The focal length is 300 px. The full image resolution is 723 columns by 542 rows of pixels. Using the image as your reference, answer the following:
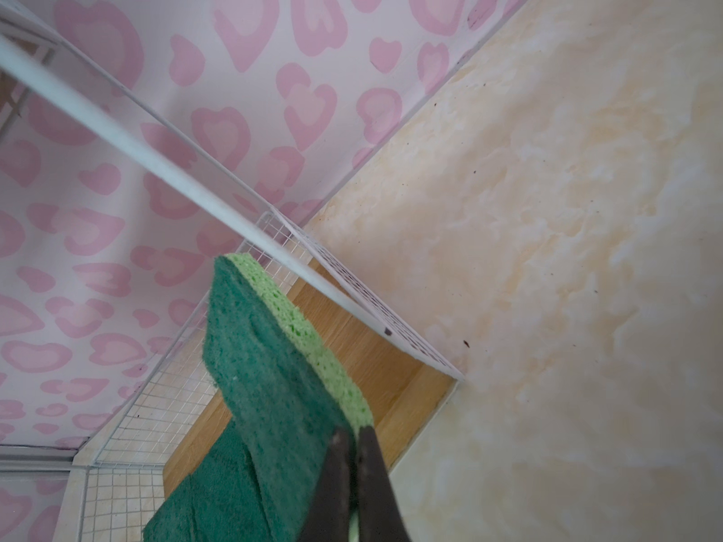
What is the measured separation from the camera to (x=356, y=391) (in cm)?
10.0

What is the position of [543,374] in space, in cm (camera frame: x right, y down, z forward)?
(10.5, 5.6, 18.1)

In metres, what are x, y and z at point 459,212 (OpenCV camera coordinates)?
(0.082, -0.046, 0.260)

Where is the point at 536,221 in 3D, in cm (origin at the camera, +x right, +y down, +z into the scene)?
(12.4, -3.3, 22.0)

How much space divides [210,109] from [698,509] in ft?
1.392

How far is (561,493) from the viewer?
6.15 inches

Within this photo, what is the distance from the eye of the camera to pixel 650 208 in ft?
0.609

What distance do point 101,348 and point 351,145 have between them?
1.488 ft

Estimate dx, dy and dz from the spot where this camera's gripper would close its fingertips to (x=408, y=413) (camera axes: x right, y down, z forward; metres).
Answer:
(0.034, 0.036, 0.106)

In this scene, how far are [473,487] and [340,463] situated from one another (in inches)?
5.59

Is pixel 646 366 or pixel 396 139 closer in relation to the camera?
pixel 646 366

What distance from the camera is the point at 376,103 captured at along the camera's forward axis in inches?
14.33

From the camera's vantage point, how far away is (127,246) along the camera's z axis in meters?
0.360

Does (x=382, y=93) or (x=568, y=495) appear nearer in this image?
(x=568, y=495)

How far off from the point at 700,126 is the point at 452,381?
20.5 cm

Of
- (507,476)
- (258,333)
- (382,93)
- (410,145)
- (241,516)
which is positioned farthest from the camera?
(382,93)

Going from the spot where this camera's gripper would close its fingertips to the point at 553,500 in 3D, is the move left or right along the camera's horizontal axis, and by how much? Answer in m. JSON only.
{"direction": "right", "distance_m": 0.100}

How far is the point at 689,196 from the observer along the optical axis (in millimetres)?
178

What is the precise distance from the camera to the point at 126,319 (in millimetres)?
420

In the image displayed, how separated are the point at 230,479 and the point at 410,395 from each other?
16.2cm

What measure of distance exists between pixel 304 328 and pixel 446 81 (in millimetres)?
333

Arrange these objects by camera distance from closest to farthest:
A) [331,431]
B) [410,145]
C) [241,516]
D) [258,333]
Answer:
1. [331,431]
2. [258,333]
3. [241,516]
4. [410,145]

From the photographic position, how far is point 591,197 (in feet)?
0.678

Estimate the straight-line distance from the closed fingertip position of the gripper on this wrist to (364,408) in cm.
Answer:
1.1

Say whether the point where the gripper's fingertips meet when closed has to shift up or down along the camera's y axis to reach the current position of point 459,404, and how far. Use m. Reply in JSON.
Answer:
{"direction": "down", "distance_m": 0.029}

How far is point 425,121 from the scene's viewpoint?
1.088ft

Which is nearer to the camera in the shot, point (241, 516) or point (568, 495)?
point (568, 495)
